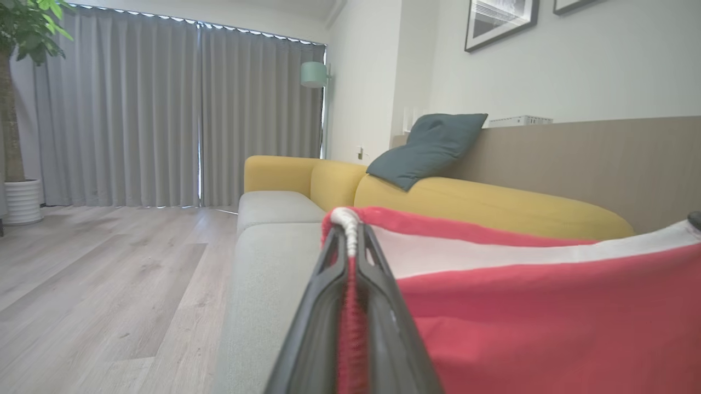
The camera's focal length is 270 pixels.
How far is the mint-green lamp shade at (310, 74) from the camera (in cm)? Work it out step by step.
Real size ≈ 29.3 cm
Edge pixels: (300, 74), (327, 74)
Size in the image = 327 − 300 = 27 px
Distance = focal length × real size ÷ size in the image = 270 × 29.3 ÷ 27 = 293.0 cm
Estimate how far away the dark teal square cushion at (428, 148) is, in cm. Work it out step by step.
Real size ≈ 41.6 cm
Edge pixels: (391, 184), (466, 113)
Size in the image = √((466 − 391)² + (184 − 113)²) = 103 px
Distance = focal length × real size ÷ size in the image = 270 × 41.6 ÷ 103 = 109.0 cm
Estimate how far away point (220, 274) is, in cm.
157.8
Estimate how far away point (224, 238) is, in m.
2.211
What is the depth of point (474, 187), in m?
0.812
